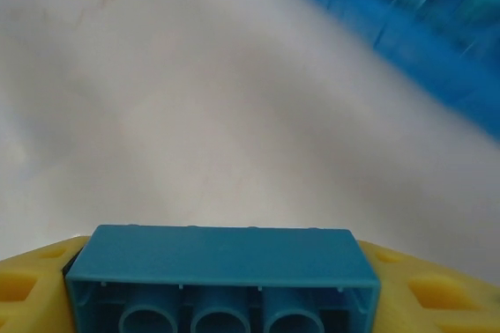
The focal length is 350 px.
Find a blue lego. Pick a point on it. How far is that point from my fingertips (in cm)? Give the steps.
Where the fingertips would meet: at (221, 258), depth ≈ 9.4 cm
Blue lego: at (212, 286), depth ≈ 7.3 cm
Ahead = object depth - fingertip depth = 7.3 - 9.4 = -2.1 cm
Right of the fingertips ≈ -0.2 cm
Down from the fingertips ≈ -0.1 cm
Straight-line distance = √(ahead² + right² + down²) = √((-2.1)² + (-0.2)² + (-0.1)²) = 2.1 cm
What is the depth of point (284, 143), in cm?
26.7
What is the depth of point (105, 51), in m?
0.307
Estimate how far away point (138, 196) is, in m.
0.268
